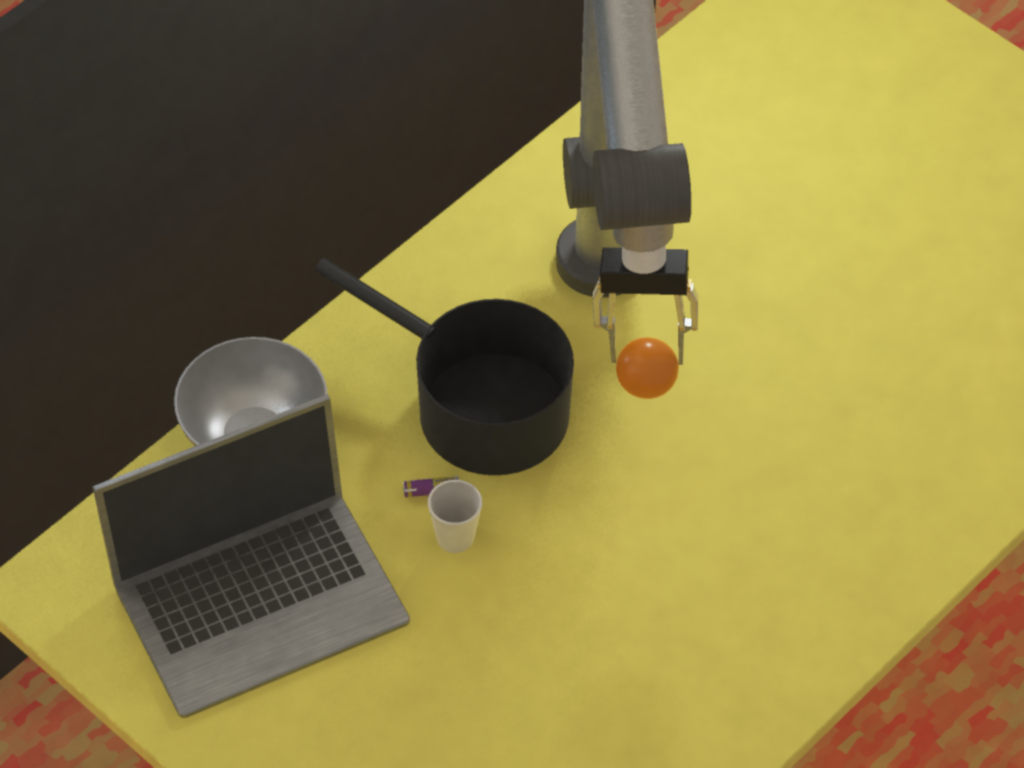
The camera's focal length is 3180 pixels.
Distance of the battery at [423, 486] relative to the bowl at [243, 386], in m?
Roughly 0.28 m in a straight line.
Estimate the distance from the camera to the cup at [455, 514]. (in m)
Roughly 4.00 m.
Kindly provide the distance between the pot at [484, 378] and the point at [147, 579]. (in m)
Just about 0.52 m.
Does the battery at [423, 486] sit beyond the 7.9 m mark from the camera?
no
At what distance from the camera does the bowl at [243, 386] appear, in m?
Roughly 4.11 m from the viewpoint.
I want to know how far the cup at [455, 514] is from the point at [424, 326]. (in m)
The distance is about 0.25 m.
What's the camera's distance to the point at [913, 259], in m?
4.27 m from the camera.
